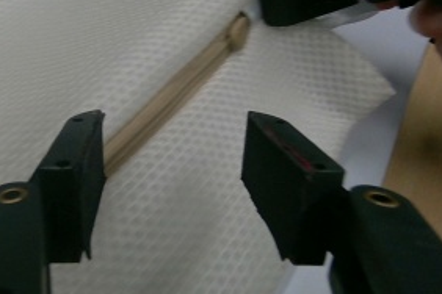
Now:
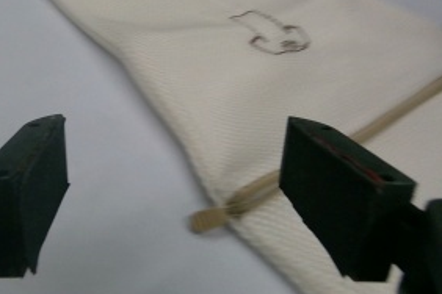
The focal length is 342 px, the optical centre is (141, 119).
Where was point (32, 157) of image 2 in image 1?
on the gripper
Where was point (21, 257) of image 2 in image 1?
on the gripper
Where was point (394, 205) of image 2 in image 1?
on the gripper
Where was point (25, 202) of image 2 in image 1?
on the gripper
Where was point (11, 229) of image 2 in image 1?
on the gripper
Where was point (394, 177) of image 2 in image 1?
on the gripper
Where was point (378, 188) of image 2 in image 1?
on the gripper
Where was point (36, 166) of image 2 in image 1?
on the gripper
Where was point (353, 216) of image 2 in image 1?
on the gripper
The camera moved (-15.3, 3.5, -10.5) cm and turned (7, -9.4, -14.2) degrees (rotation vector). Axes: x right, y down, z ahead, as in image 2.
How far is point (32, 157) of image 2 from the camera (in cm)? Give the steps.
Match in image 1: it moves with the camera, so can't triangulate
Estimated depth ≈ 7.6 cm
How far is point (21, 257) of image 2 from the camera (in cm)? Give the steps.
Match in image 1: it moves with the camera, so can't triangulate
Estimated depth ≈ 7.0 cm
